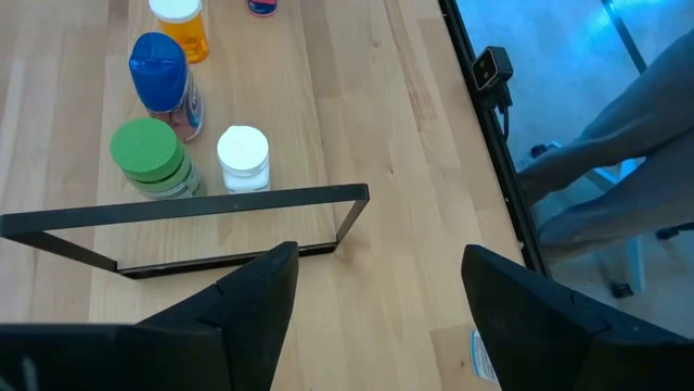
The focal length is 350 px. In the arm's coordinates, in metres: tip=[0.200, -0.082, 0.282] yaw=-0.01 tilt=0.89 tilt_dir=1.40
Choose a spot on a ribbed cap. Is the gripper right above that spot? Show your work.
Ribbed cap: pixel (148, 152)
Spot straight below the gripper: (306, 358)
Gap right in the image ≈ -0.133 m
Gap up in the image ≈ 0.116 m
Image right, in the arm's axes = (cos(yaw), sin(yaw)) = (cos(-0.01), sin(-0.01)) = (1.000, -0.010)
Image up, in the arm's axes = (-sin(yaw), cos(yaw)) = (0.010, 1.000)
Move = gap right * image right + gap up * image up = -0.133 * (1.000, -0.010) + 0.116 * (0.010, 1.000) = (-0.132, 0.117) m
Target = tip + move = (0.200, -0.082) + (-0.132, 0.117) = (0.068, 0.035) m
Length of the move = sqrt((-0.132)^2 + 0.117^2) = 0.176 m
Lined up (within 0.02 m)? 0.176 >= 0.02, so no
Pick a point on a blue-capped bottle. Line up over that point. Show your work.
Blue-capped bottle: pixel (163, 76)
Spot straight below the gripper: (306, 358)
Gap right in the image ≈ -0.140 m
Gap up in the image ≈ 0.188 m
Image right, in the arm's axes = (cos(yaw), sin(yaw)) = (cos(-0.01), sin(-0.01)) = (1.000, -0.010)
Image up, in the arm's axes = (-sin(yaw), cos(yaw)) = (0.010, 1.000)
Move = gap right * image right + gap up * image up = -0.140 * (1.000, -0.010) + 0.188 * (0.010, 1.000) = (-0.138, 0.189) m
Target = tip + move = (0.200, -0.082) + (-0.138, 0.189) = (0.062, 0.107) m
Length of the move = sqrt((-0.138)^2 + 0.189^2) = 0.234 m
Lined up to begin with (within 0.02 m)? 0.234 >= 0.02, so no
